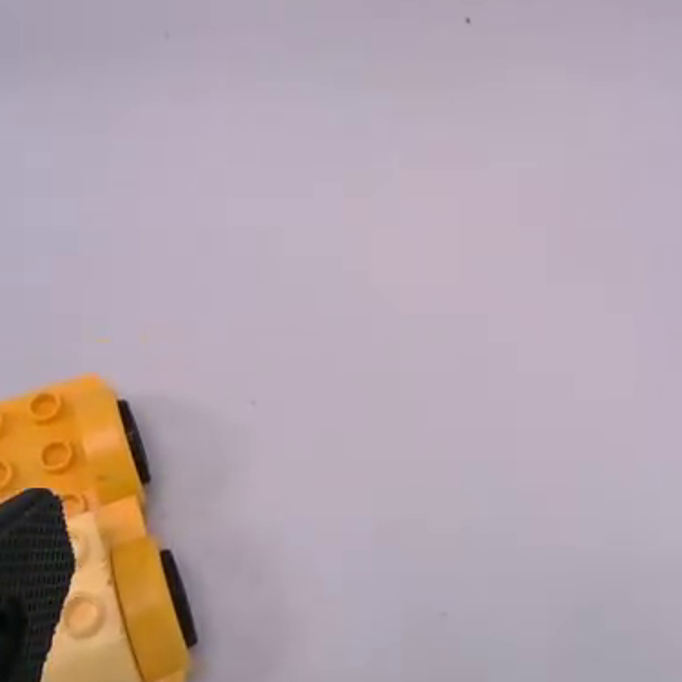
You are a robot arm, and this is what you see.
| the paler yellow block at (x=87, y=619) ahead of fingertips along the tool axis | 1.7 in |
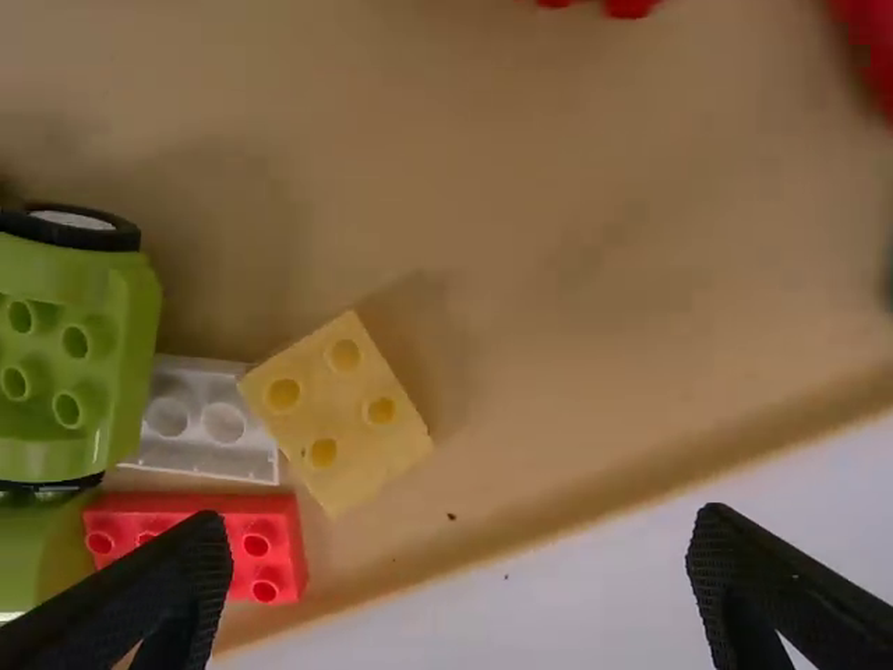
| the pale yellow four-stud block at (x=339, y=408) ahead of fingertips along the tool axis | 1.6 in |
